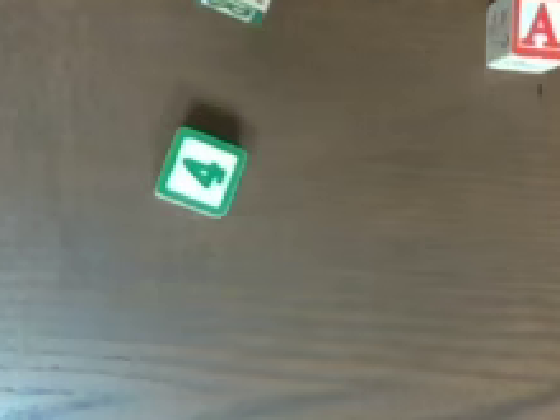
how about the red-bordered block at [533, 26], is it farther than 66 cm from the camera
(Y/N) N
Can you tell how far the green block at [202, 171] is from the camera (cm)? approximately 33.9 cm
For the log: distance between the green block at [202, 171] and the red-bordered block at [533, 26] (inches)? approximately 6.2 in
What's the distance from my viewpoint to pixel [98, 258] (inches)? approximately 14.3 in
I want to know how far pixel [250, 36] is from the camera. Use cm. approximately 37.4 cm
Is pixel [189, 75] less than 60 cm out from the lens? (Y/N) Y
